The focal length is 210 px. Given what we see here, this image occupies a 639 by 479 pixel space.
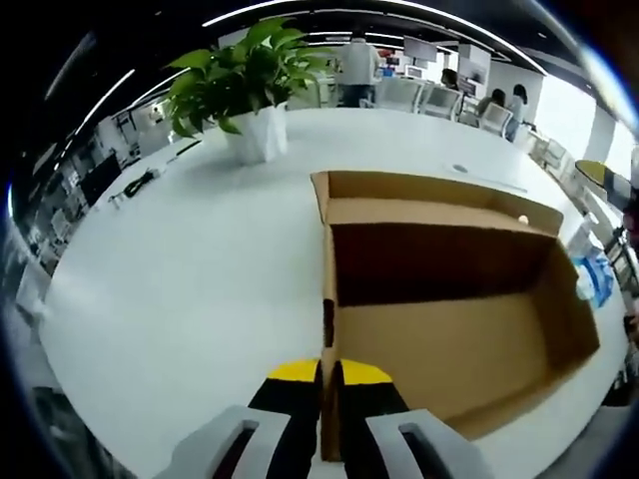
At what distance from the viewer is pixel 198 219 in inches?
12.46

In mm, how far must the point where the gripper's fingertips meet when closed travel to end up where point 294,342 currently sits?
80

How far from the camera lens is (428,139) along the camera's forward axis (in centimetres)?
51.3

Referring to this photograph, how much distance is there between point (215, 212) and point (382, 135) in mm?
483

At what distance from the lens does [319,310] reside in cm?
21.2

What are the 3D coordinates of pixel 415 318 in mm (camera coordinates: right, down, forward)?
(84, 56, 191)

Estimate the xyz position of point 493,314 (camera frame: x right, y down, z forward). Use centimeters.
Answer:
(18.9, 6.1, 18.5)

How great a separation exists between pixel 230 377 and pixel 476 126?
3302 mm

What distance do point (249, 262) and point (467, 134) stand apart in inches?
36.73

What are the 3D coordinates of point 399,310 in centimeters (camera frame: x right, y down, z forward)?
(6.9, 4.8, 19.8)

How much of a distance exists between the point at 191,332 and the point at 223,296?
0.197 ft

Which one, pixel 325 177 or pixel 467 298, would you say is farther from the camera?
pixel 325 177

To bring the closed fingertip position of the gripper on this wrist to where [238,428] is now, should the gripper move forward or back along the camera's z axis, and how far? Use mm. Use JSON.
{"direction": "back", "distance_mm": 76}

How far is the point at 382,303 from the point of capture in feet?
0.667

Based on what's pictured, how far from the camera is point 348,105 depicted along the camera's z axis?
204.5 cm

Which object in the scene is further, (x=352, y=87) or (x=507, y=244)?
(x=352, y=87)

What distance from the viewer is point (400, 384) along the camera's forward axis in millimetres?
153

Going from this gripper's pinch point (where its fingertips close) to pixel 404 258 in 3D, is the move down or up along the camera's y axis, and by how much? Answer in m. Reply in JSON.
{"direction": "up", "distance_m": 0.053}

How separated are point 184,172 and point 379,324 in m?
0.625

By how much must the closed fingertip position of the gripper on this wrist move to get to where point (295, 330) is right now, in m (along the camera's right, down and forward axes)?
(-0.032, 0.017, 0.075)

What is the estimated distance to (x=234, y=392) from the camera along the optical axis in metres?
0.160

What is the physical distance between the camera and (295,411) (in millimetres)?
62

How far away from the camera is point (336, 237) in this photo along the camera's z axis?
0.164 meters

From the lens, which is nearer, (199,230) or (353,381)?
(353,381)

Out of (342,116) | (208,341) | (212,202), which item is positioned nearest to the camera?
(208,341)

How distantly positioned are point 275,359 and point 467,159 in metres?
0.633

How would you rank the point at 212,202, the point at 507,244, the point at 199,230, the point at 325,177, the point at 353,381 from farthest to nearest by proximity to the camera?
the point at 212,202 > the point at 199,230 > the point at 325,177 > the point at 507,244 > the point at 353,381
